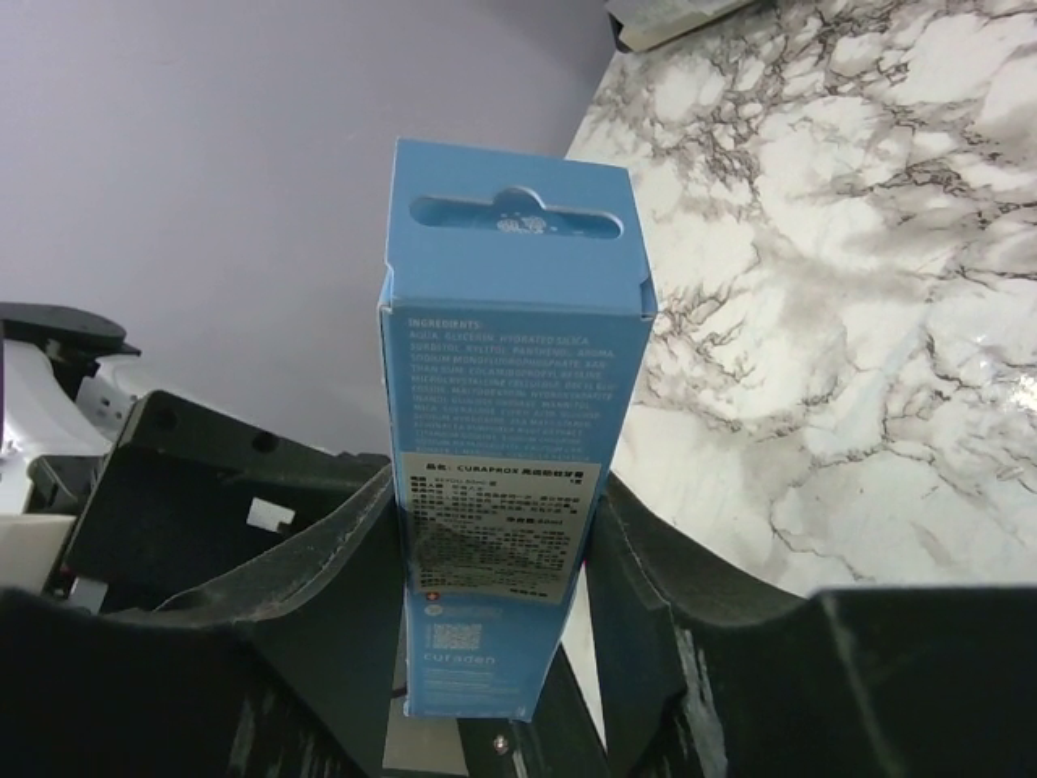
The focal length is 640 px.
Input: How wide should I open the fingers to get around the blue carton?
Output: 0.035 metres
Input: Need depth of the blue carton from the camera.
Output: 0.082 metres
